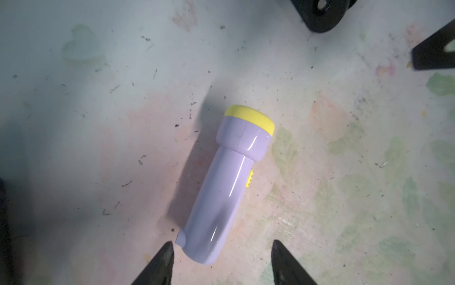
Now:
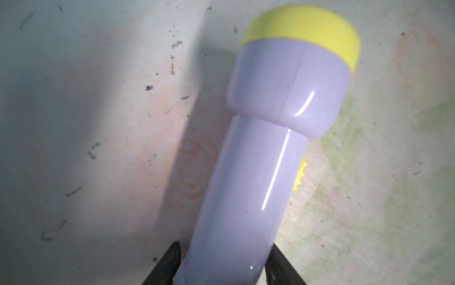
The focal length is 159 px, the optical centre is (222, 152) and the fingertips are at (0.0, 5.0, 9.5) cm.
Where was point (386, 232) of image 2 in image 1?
[317, 215]
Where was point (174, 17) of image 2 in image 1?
[192, 90]
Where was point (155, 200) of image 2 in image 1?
[175, 190]
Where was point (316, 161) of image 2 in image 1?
[271, 169]
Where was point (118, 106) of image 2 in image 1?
[158, 134]
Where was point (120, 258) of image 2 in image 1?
[150, 228]
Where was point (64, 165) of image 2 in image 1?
[123, 167]
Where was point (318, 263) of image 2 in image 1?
[276, 236]
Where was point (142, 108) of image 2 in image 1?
[172, 136]
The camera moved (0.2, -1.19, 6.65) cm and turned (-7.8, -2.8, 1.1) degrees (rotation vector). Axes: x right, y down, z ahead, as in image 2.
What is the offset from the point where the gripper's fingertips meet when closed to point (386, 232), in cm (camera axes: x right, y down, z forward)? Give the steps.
In image 1: (317, 215)
Lens distortion: small
Corrected for the turn = (317, 215) rotated by (7.8, 2.8, -1.1) degrees = (324, 191)
Parallax in x = 324 − 386 = -62 px
Pixels from centre = 324 − 222 = 102 px
Depth = (focal length × move right − pixels from centre × move ahead) / parallax = (159 × 0.2 − 102 × 6.65) / (-62) = (31.8 − 678.3) / (-62) = -646.5 / (-62) = 10.4 cm
Right of the camera ≈ 10.8 cm
Down from the camera ≈ 4.8 cm
From the fingertips = (right, down, depth) − fingertips = (10.8, 4.8, 10.4) − (0.0, 5.0, 9.5) = (10.8, -0.2, 0.9) cm
Between the fingers? no
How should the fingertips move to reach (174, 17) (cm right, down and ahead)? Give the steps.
In image 1: (192, 90)
Lens distortion: small
Corrected for the turn = (192, 90) rotated by (7.8, 2.8, -1.1) degrees = (197, 65)
Parallax in y = 65 − 17 = 48 px
Pixels from centre = 65 − 152 = -87 px
Depth = (focal length × move down − pixels from centre × move ahead) / parallax = (159 × (-1.19) − (-87) × 6.65) / 48 = (-189.21 − (-578.55)) / 48 = 389.34 / 48 = 8.1 cm
Right of the camera ≈ -2.4 cm
Down from the camera ≈ -6.4 cm
From the fingertips = (right, down, depth) − fingertips = (-2.4, -6.4, 8.1) − (0.0, 5.0, 9.5) = (-2.4, -11.4, -1.4) cm
Between the fingers? no
